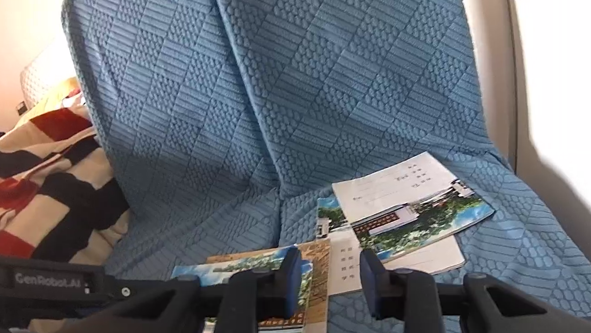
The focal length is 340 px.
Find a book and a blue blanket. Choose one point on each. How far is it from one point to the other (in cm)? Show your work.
Book: pixel (409, 205), depth ≈ 41.8 cm
Blue blanket: pixel (264, 53), depth ≈ 43.5 cm
Offset in the image plane ≈ 28.0 cm
Depth offset = 43.5 − 41.8 = 1.7 cm
Straight-line distance = √(offset in the image plane² + depth offset²) = √(28.0² + 1.7²) = 28.1 cm
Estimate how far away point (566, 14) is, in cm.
28.1
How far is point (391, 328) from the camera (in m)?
0.275
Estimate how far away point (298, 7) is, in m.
0.404
